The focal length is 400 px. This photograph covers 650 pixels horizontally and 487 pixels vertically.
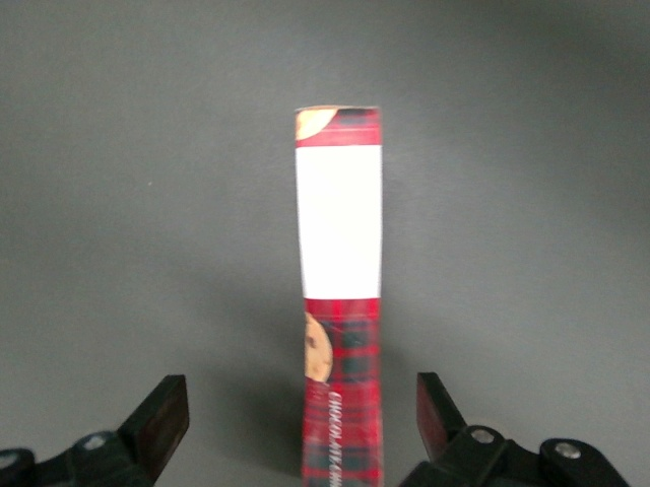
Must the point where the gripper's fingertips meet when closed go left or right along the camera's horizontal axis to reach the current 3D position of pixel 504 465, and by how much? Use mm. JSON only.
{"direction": "right", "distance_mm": 56}

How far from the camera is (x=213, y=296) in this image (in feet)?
0.91

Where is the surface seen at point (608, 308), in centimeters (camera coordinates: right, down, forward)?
(18.7, 4.0, 26.1)

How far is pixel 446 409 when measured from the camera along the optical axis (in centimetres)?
11.8

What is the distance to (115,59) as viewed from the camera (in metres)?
0.27

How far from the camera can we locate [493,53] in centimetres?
26.1

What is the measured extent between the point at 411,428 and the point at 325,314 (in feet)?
0.42

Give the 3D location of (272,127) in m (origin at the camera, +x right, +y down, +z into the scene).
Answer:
(-0.038, -0.084, 0.271)

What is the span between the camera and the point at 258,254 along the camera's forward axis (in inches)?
10.80

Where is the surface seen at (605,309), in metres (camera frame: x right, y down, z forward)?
(0.185, 0.041, 0.261)

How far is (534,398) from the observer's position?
264 mm

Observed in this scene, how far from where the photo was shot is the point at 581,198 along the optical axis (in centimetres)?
26.0

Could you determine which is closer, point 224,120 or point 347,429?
point 347,429

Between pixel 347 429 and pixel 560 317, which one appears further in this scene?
pixel 560 317

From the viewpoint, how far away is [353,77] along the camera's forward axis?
0.27 m

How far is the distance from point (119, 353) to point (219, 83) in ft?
0.67

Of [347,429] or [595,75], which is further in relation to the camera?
[595,75]

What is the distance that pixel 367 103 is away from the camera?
266 mm

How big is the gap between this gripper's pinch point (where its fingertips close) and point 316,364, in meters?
0.04

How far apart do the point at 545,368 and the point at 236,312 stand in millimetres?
215

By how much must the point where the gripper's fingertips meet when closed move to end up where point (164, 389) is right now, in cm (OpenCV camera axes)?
(-4.3, -0.5, -3.1)

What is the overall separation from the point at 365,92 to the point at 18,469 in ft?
0.83

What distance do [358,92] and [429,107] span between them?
49mm

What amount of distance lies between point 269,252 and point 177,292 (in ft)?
0.24

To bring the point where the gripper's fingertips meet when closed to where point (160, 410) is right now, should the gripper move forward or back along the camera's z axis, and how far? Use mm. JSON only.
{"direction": "back", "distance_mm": 38}
